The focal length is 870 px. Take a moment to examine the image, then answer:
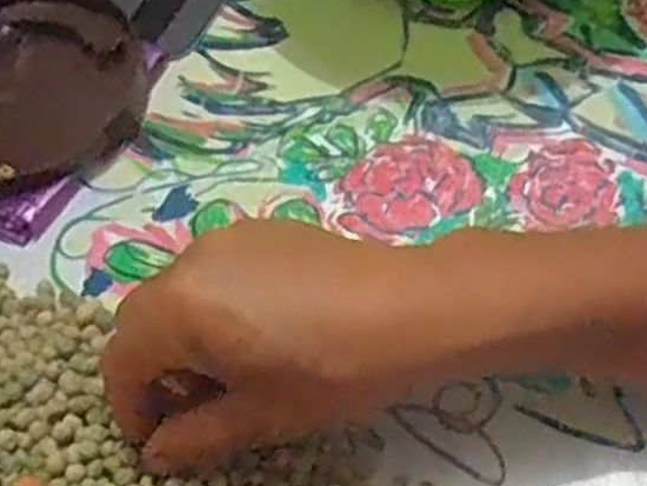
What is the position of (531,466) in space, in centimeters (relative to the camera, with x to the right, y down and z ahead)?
(7.4, 8.0, 30.1)

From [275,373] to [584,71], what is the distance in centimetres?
22.5

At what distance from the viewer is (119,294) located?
372mm

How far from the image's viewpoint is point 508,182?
37.4cm

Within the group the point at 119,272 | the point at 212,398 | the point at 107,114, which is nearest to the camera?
the point at 212,398

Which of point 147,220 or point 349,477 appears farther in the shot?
point 147,220

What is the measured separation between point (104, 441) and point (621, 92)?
266mm

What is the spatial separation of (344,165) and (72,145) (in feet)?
0.412

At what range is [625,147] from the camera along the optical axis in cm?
37.2

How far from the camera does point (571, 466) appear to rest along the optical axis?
298 mm

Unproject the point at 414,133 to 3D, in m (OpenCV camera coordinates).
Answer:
(0.042, -0.050, 0.398)

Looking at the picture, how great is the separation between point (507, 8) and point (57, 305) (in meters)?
0.250

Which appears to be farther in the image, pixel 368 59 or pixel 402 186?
pixel 368 59

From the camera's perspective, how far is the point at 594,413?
1.007ft

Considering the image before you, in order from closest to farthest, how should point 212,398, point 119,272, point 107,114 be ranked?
point 212,398 → point 119,272 → point 107,114

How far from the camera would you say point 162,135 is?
42.1cm

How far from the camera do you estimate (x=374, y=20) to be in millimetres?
442

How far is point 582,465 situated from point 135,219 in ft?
0.716

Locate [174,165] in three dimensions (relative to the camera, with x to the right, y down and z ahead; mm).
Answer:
(-67, -35, 409)

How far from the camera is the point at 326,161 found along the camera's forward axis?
0.398m

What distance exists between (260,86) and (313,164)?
0.058 metres

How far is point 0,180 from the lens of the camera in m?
0.404

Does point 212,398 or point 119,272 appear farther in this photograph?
point 119,272
